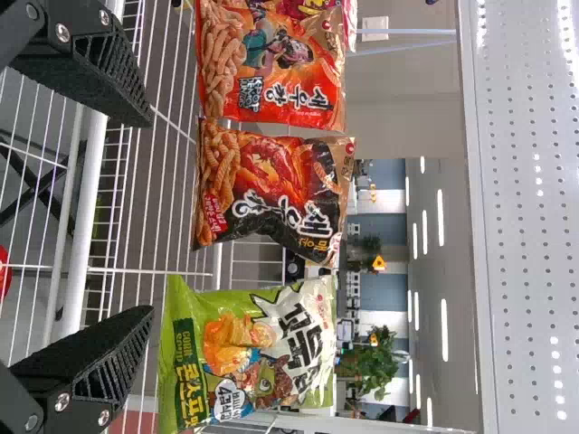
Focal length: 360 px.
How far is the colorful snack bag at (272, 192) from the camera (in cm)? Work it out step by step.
True span ≈ 18.8 cm
Edge pixels: (197, 183), (347, 202)
Apparent span = sqrt((347 - 197)^2 + (202 - 183)^2) = 151 px
Depth = focal length * true span / apparent span = 360 * 18.8 / 151 = 44.8 cm
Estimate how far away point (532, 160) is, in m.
0.451
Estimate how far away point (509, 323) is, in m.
0.421
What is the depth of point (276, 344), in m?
0.412
